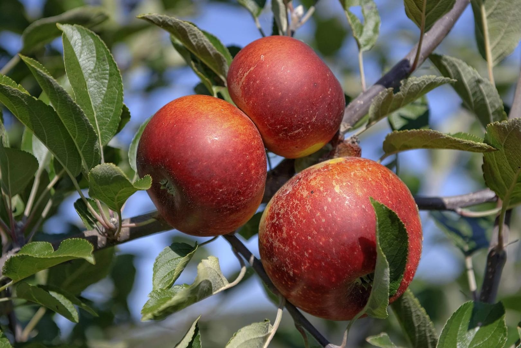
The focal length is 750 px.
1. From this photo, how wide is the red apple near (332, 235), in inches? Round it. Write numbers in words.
three inches
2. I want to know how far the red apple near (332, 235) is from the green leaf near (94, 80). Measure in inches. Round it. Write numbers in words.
six inches
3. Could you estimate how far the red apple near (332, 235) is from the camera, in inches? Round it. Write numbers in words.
thirteen inches
